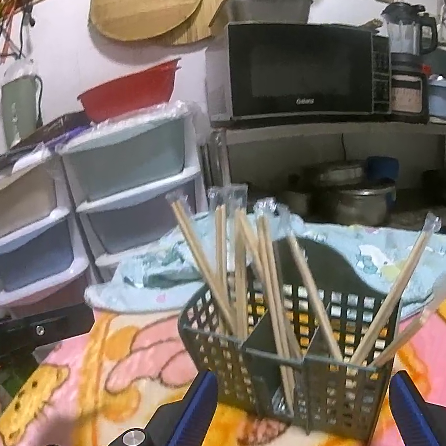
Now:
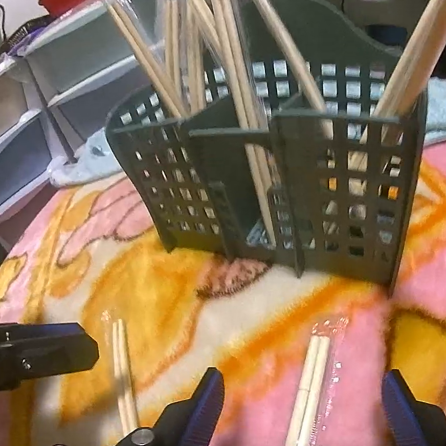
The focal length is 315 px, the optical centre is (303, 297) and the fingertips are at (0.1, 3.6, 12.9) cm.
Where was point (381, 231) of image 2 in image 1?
[363, 407]
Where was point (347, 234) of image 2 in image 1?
[341, 407]
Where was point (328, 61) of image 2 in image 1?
[336, 290]
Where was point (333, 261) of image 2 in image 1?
[331, 427]
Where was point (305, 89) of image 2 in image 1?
[321, 326]
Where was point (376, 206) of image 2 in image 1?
[362, 393]
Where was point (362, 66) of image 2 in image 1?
[359, 298]
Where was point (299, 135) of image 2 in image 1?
[317, 369]
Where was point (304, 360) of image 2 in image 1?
out of view
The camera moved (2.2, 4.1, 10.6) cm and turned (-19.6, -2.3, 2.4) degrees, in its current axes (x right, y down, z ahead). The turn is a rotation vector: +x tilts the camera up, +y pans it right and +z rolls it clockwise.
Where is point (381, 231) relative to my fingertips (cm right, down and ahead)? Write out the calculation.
Match in image 1: (363, 407)
Lens distortion: too large to triangulate
Depth: about 15.3 cm
Right of the camera = (x - centre x) * depth / focal length = (381 - 303) * 15.3 / 315 = 3.8 cm
Down from the camera = (y - centre y) * depth / focal length = (231 - 297) * 15.3 / 315 = -3.2 cm
From the fingertips = (right, down, depth) - fingertips = (3.8, -3.2, 15.3) - (0.1, 3.6, 12.9) = (3.7, -6.8, 2.4) cm
Is that point where the fingertips would close? no
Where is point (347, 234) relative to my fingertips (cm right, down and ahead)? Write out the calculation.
Match in image 1: (341, 407)
Lens distortion: too large to triangulate
Depth: about 16.2 cm
Right of the camera = (x - centre x) * depth / focal length = (347 - 303) * 16.2 / 315 = 2.3 cm
Down from the camera = (y - centre y) * depth / focal length = (234 - 297) * 16.2 / 315 = -3.2 cm
From the fingertips = (right, down, depth) - fingertips = (2.3, -3.2, 16.2) - (0.1, 3.6, 12.9) = (2.2, -6.8, 3.3) cm
Is that point where the fingertips would close? no
